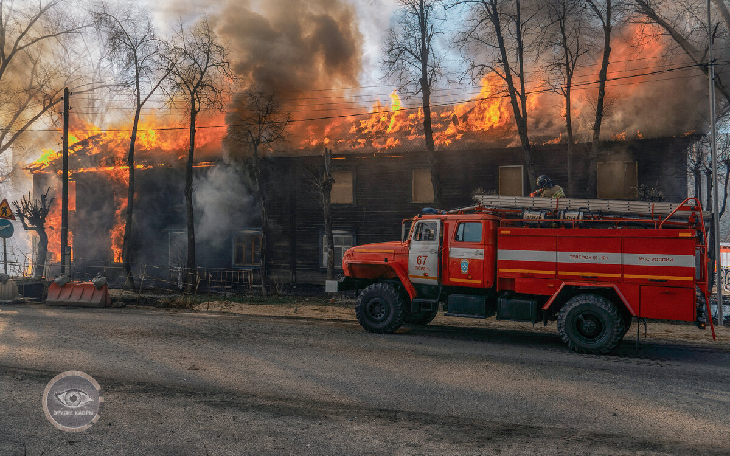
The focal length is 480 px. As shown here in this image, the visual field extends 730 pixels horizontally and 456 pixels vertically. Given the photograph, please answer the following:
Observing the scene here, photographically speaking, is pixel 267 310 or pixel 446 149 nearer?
pixel 267 310

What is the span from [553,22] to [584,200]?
10.3 m

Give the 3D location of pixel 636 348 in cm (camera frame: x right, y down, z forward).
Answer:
(519, 231, 914)

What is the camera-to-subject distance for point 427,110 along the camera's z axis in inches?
733

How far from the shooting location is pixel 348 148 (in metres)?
23.6

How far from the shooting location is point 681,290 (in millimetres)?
8039

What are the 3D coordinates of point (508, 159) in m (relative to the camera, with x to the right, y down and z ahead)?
(6.39, -3.04, 21.22)

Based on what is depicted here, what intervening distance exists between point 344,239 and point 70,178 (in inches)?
753

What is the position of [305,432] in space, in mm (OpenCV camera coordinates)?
(-605, 2088, 4871)

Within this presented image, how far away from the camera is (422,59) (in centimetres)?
1888

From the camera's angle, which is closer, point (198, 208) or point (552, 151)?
point (552, 151)

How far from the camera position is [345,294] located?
64.7 ft

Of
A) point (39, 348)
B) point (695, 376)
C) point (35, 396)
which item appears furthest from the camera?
point (39, 348)

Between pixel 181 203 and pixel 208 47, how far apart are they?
889cm

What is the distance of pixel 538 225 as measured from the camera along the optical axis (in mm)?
9570

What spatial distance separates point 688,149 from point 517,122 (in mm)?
7848

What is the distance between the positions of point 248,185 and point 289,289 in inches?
243

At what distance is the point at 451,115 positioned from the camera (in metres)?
24.6

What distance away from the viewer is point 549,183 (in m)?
10.3

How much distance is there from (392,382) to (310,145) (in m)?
19.6

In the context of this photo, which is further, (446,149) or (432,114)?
(432,114)

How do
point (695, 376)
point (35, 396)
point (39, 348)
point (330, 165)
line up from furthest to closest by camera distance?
point (330, 165) → point (39, 348) → point (695, 376) → point (35, 396)

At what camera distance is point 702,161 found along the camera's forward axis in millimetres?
20562
